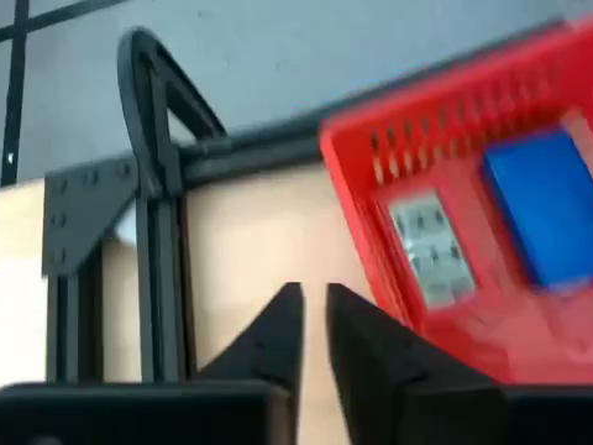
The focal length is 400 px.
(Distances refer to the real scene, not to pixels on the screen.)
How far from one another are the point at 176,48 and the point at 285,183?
1247mm

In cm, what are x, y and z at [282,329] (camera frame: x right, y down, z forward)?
(-0.3, 2.1, 7.7)

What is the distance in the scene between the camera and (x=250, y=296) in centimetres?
20.2

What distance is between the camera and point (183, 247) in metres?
0.207

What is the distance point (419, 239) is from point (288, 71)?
1082 mm

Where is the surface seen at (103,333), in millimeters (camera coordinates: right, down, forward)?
(-104, 59, 208)

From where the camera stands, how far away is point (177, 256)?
0.199 meters

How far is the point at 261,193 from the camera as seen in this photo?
0.214m

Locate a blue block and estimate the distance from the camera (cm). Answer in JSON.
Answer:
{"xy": [555, 205], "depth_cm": 16.6}

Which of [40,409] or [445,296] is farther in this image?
[445,296]

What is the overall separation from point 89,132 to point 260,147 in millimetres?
1265

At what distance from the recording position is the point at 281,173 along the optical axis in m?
0.214

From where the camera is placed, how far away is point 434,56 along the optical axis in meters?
1.082

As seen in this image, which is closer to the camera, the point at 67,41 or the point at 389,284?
the point at 389,284

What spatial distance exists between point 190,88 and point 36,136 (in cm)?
133.9

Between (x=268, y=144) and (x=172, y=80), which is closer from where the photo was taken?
(x=268, y=144)

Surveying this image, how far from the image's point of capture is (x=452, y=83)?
0.151 meters

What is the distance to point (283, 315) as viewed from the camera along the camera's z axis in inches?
3.30
